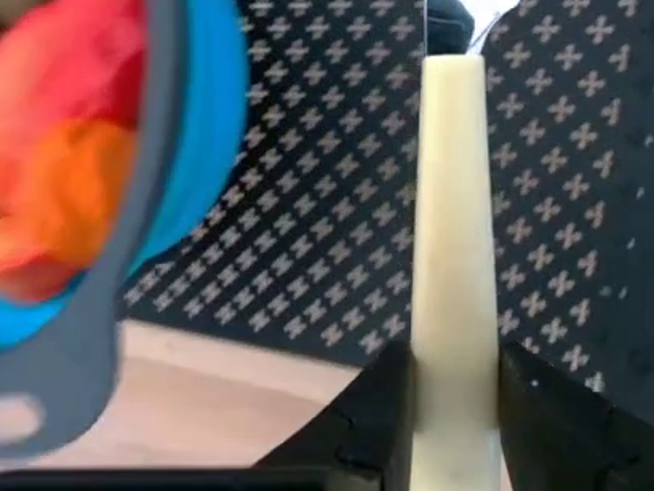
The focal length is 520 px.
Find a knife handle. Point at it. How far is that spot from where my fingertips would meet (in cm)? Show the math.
Where the fingertips would meet: pixel (450, 361), depth ≈ 10.9 cm
Knife handle: pixel (456, 445), depth ≈ 11.0 cm
Forward = object depth − fingertip depth = 11.0 − 10.9 = 0.1 cm
Right of the fingertips ≈ 0.1 cm
Down from the fingertips ≈ 1.8 cm
Straight-line distance = √(forward² + right² + down²) = √(0.1² + 0.1² + 1.8²) = 1.8 cm
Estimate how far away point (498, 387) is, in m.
0.101
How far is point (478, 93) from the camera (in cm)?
10.6
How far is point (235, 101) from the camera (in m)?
0.182
